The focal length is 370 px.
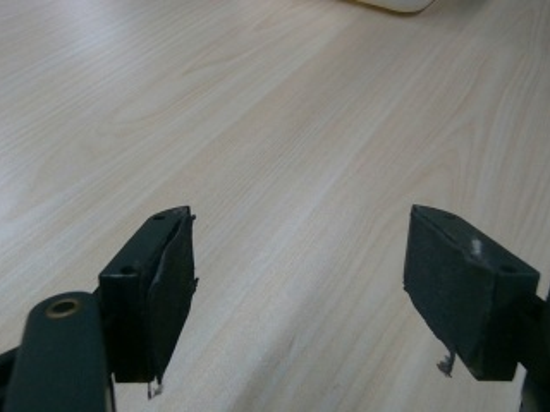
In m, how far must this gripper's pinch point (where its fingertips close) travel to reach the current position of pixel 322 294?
0.066

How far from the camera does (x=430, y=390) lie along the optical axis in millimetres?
143

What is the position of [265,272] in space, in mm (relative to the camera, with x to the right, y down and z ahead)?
(-4, 31, 177)

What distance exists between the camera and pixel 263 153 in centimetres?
22.9

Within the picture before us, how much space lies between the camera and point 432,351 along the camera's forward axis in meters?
0.153

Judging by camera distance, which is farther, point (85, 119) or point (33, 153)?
point (85, 119)

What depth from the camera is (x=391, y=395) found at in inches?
5.60

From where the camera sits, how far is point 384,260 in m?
0.180

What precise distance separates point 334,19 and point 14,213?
298 millimetres

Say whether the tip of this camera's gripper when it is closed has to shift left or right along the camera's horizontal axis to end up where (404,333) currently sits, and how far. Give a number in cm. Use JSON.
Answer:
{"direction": "right", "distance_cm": 4.6}

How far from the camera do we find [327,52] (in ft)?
0.999

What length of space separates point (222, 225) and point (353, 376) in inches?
3.73

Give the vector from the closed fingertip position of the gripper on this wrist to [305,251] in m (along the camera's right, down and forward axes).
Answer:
(0.006, 0.015, 0.071)

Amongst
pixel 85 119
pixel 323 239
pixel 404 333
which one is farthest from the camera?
pixel 85 119

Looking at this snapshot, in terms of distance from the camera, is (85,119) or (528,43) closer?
(85,119)

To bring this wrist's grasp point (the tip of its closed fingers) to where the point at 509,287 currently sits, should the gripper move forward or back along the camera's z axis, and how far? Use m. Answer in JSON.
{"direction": "back", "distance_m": 0.046}

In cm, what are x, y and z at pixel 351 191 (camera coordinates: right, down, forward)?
(4.3, -0.8, 20.9)

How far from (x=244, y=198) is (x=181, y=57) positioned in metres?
0.163

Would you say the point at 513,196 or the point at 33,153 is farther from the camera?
the point at 33,153

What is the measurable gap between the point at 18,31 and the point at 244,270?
0.332m

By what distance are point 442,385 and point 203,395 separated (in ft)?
0.304

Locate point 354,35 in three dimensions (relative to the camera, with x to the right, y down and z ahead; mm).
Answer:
(69, -148, 322)

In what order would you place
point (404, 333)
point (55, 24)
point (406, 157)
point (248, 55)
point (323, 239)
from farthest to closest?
point (55, 24), point (248, 55), point (406, 157), point (323, 239), point (404, 333)

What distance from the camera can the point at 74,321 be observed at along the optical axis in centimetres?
6.2

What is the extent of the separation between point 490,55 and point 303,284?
0.256m

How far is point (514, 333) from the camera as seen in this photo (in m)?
0.069

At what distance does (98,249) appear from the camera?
18.6cm
